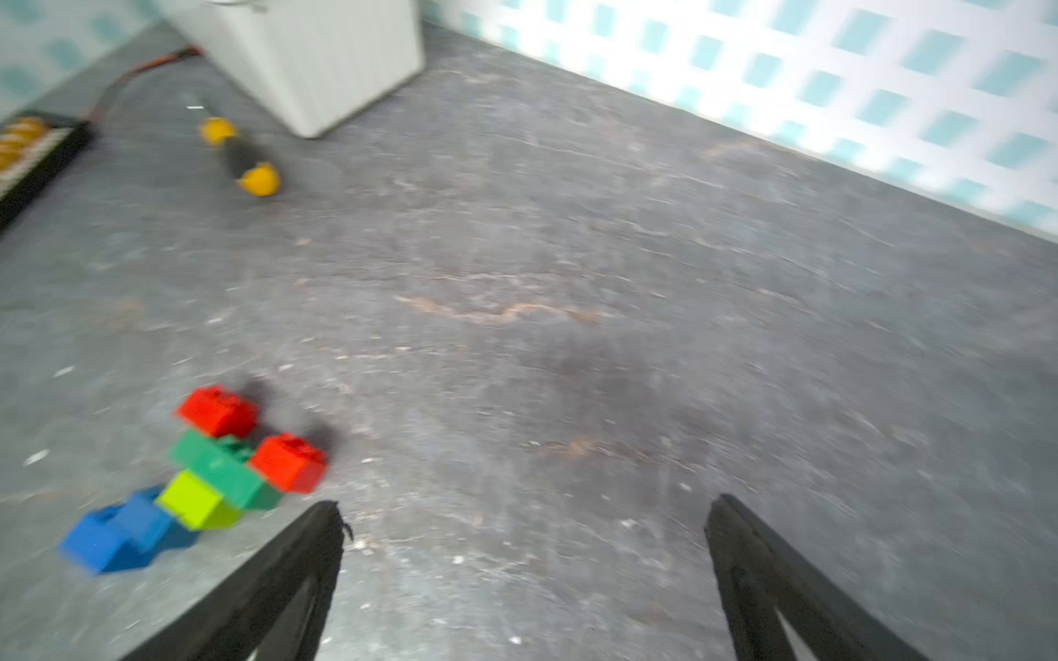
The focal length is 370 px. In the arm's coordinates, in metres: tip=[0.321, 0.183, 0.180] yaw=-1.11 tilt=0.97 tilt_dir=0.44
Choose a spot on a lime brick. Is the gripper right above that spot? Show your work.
Lime brick: pixel (189, 499)
Going straight down, the gripper lands at: (516, 538)
Offset right in the image ≈ -0.196 m
Offset up in the image ≈ 0.017 m
Image right, in the arm's axes = (cos(yaw), sin(yaw)) = (cos(-1.11), sin(-1.11)) = (0.445, -0.896)
Image up, in the arm's axes = (-sin(yaw), cos(yaw)) = (0.896, 0.445)
Move = offset right · image right + offset up · image up = -0.196 · (0.445, -0.896) + 0.017 · (0.896, 0.445) = (-0.072, 0.183) m
Goal = tip + move = (0.321, 0.183) + (-0.072, 0.183) = (0.249, 0.366) m
Distance to move = √((-0.072)² + 0.183²) = 0.197 m
Lined up (within 0.02 m)? 0.197 ≥ 0.02, so no
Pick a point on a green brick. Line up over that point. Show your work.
Green brick: pixel (215, 460)
Going straight down, the gripper lands at: (516, 538)
Offset right in the image ≈ -0.188 m
Offset up in the image ≈ 0.037 m
Image right, in the arm's axes = (cos(yaw), sin(yaw)) = (cos(-1.11), sin(-1.11)) = (0.445, -0.896)
Image up, in the arm's axes = (-sin(yaw), cos(yaw)) = (0.896, 0.445)
Move = offset right · image right + offset up · image up = -0.188 · (0.445, -0.896) + 0.037 · (0.896, 0.445) = (-0.051, 0.185) m
Goal = tip + move = (0.321, 0.183) + (-0.051, 0.185) = (0.270, 0.368) m
Distance to move = √((-0.051)² + 0.185²) = 0.192 m
Lined up before moving (within 0.02 m)? 0.192 ≥ 0.02, so no
